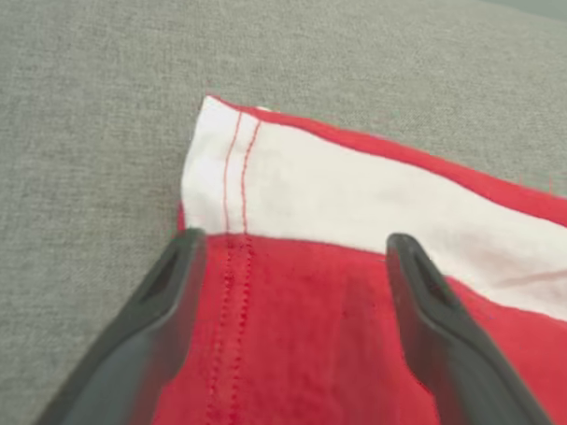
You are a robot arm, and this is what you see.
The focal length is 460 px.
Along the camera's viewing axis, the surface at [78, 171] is 6 inches out.
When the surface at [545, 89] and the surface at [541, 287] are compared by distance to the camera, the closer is the surface at [541, 287].
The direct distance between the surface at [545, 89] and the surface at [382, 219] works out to 7 inches.
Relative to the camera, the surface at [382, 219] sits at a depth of 5 inches.
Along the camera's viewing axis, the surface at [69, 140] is 6 inches out.
